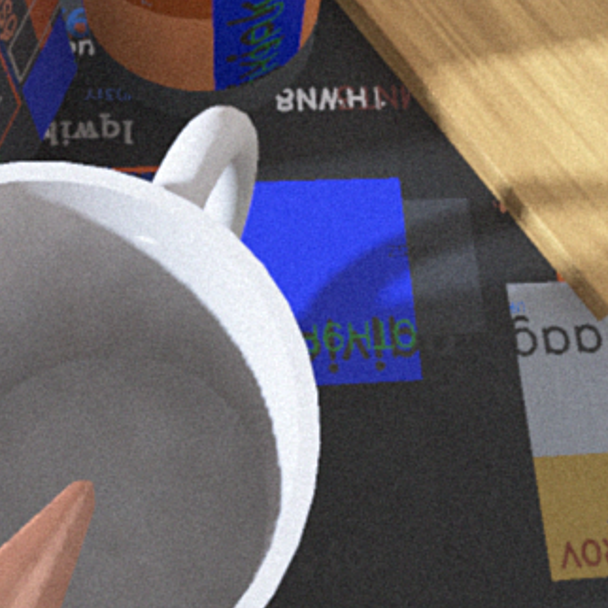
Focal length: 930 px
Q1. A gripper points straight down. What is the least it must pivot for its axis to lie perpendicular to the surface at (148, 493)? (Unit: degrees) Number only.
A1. 0

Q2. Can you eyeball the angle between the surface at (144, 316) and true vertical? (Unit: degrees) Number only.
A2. 0

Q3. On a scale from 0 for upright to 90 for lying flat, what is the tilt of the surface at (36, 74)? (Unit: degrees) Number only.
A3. 0

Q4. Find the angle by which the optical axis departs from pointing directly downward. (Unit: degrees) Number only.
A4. 19

